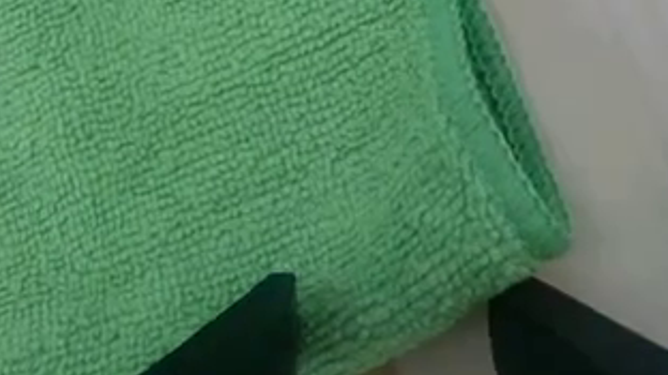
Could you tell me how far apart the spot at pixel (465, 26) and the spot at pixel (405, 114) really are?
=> Close to 0.7 in.
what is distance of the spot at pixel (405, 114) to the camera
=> Somewhere near 4.5 in.
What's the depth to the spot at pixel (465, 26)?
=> Roughly 4.5 in.
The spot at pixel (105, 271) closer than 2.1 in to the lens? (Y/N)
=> N
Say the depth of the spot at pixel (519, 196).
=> 4.1 in or so.
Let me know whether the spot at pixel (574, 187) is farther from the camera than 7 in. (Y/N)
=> N
